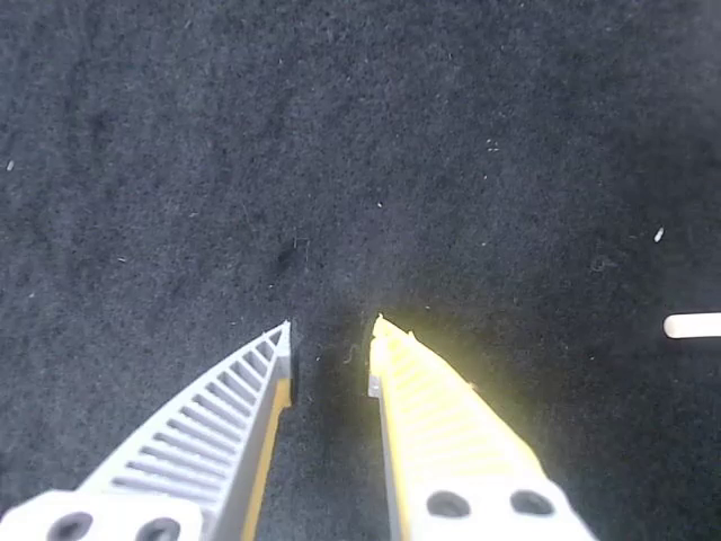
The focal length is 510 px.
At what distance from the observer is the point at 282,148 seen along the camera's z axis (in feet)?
0.461

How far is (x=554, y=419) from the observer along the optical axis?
13.8cm

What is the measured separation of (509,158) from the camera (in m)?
0.139

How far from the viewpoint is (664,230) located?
139mm

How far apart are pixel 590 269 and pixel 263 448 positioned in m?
0.098

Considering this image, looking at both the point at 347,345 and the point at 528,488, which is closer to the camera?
the point at 528,488

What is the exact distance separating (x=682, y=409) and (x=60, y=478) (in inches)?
6.64

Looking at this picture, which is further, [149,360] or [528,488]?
[149,360]

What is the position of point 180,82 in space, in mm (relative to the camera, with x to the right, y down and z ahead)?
(-46, -50, 142)

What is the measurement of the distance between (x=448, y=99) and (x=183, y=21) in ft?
0.250

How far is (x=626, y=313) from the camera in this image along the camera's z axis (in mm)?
138

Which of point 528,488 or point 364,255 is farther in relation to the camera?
point 364,255

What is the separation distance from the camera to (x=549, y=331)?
138mm

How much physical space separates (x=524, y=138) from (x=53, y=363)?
14.2cm

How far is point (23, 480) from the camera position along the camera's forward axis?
14.0cm

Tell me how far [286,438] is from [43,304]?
3.00 inches

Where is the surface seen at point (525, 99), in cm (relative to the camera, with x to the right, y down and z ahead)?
(4.8, -4.5, 14.0)

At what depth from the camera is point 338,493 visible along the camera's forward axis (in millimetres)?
137

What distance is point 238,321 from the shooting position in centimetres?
14.0

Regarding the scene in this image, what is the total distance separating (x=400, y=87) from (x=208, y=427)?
0.329 ft

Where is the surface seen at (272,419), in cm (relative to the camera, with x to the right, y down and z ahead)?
(-1.5, 3.0, 10.0)
